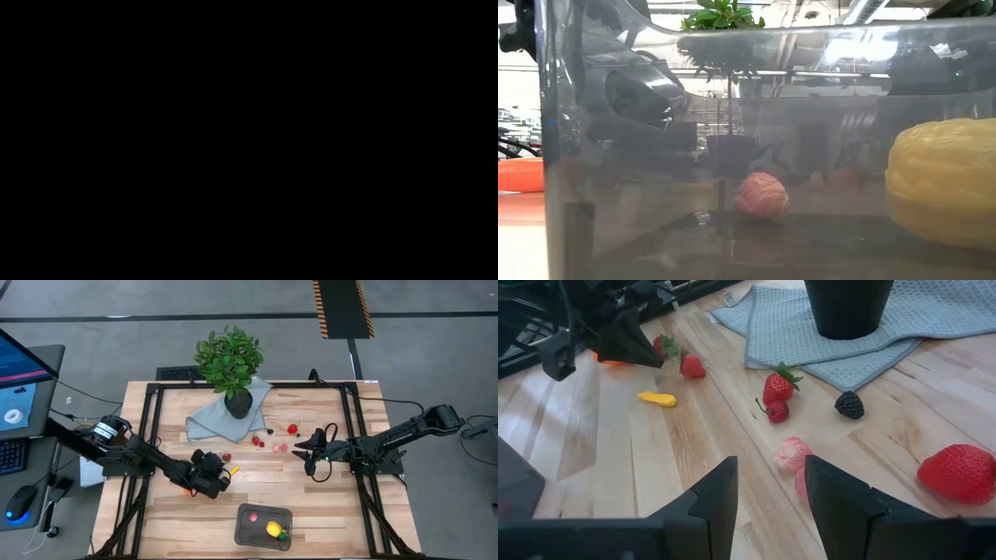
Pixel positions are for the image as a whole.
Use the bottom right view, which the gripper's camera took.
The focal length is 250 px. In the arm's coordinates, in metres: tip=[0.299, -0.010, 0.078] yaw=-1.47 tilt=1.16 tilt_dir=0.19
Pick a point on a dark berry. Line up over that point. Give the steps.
Dark berry: pixel (849, 405)
Going straight down, the gripper lands at: (792, 545)
Gap right in the picture ≈ 0.068 m
Gap up in the picture ≈ 0.112 m
Picture right, in the arm's axes = (cos(yaw), sin(yaw)) = (cos(-1.47), sin(-1.47)) = (0.101, -0.995)
Picture up, in the arm's axes = (-sin(yaw), cos(yaw)) = (0.995, 0.101)
Move = gap right × picture right + gap up × picture up = 0.068 × (0.101, -0.995) + 0.112 × (0.995, 0.101) = (0.118, -0.056) m
New position = tip + move = (0.299, -0.010) + (0.118, -0.056) = (0.417, -0.066) m
Length of the move = √(0.118² + (-0.056)²) = 0.131 m
Lined up before the move (within 0.02 m)? 0.131 ≥ 0.02, so no
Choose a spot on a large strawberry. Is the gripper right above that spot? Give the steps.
Large strawberry: pixel (957, 473)
Going straight down, the gripper lands at: (792, 545)
Gap right in the picture ≈ 0.110 m
Gap up in the picture ≈ 0.025 m
Picture right, in the arm's axes = (cos(yaw), sin(yaw)) = (cos(-1.47), sin(-1.47)) = (0.101, -0.995)
Picture up, in the arm's axes = (-sin(yaw), cos(yaw)) = (0.995, 0.101)
Move = gap right × picture right + gap up × picture up = 0.110 × (0.101, -0.995) + 0.025 × (0.995, 0.101) = (0.036, -0.107) m
New position = tip + move = (0.299, -0.010) + (0.036, -0.107) = (0.335, -0.117) m
Length of the move = √(0.036² + (-0.107)²) = 0.113 m
Lined up (within 0.02 m)? 0.113 ≥ 0.02, so no
